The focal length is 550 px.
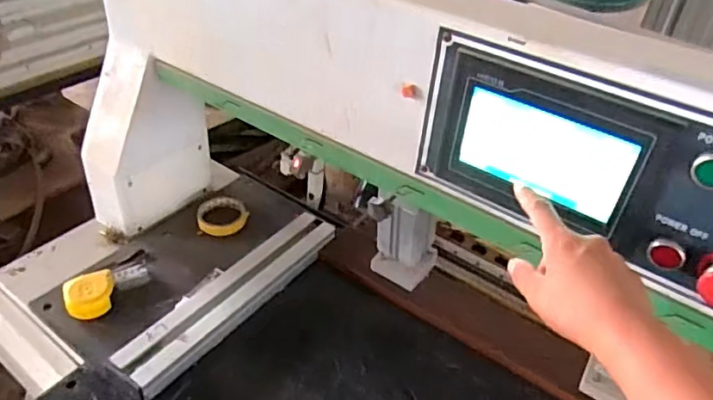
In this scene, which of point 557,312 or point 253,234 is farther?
point 253,234

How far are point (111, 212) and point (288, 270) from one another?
32.5cm

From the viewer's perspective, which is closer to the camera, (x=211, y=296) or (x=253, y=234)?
(x=211, y=296)

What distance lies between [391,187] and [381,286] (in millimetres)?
259

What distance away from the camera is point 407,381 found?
76.4 cm

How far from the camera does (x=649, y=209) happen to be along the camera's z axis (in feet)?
1.593

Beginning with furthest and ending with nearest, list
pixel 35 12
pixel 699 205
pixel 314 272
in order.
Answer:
pixel 35 12 → pixel 314 272 → pixel 699 205

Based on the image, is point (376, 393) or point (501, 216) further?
point (376, 393)

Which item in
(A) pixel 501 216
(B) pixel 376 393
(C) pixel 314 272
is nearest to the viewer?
(A) pixel 501 216

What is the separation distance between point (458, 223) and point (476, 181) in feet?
0.215

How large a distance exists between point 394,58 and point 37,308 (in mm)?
648

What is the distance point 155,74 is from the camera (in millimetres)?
832

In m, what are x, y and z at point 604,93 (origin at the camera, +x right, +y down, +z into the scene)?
(0.207, -0.089, 0.457)

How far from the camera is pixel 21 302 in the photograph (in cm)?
83.4

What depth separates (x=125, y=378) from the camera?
2.301ft

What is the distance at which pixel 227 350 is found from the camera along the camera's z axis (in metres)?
0.789

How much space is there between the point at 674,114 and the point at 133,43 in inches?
29.03

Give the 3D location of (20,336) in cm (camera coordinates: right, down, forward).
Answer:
(-49.8, 20.2, 81.8)

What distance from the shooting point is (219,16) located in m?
0.725

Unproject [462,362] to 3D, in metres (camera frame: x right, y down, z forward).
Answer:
(0.152, 0.232, 0.798)

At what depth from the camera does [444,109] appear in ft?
1.832

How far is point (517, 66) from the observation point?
0.490 meters

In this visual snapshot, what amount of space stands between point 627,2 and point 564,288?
180.2cm
